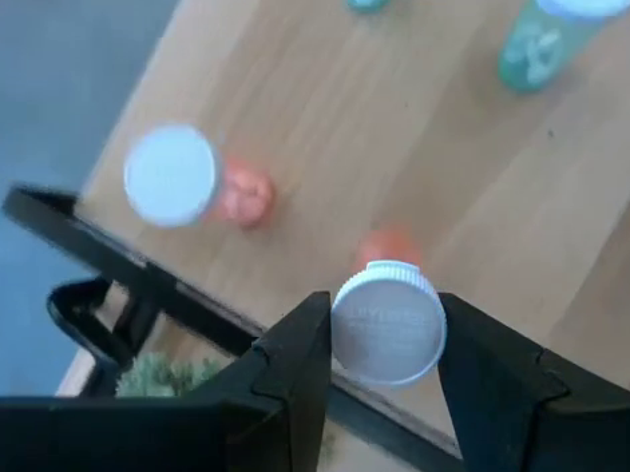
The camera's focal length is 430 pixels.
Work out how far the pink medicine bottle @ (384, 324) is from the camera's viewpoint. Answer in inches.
3.5
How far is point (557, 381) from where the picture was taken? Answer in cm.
6.1
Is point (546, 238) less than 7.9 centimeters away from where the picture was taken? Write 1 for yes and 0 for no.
0
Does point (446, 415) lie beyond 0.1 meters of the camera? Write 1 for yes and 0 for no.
1
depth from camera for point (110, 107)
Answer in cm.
134.2
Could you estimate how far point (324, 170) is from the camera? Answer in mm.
171
